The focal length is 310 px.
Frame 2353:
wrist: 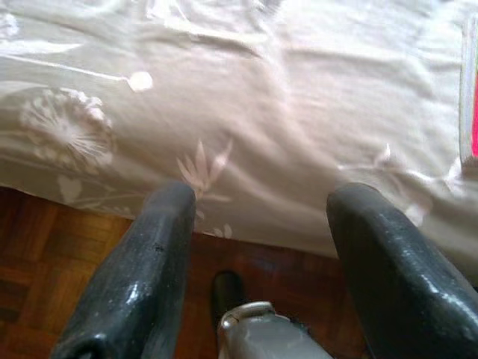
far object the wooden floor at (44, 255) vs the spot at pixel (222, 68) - The wooden floor at (44, 255).
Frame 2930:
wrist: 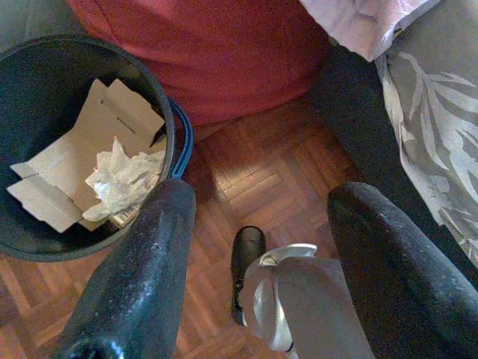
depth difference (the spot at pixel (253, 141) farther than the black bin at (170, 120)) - 290 millimeters.
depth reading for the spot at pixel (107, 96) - 489 millimeters.
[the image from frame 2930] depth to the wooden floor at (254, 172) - 660 millimeters.
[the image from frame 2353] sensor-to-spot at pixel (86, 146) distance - 279 millimeters.
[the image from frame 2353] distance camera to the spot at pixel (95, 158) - 284 millimeters.
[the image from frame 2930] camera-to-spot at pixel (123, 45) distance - 409 millimeters.
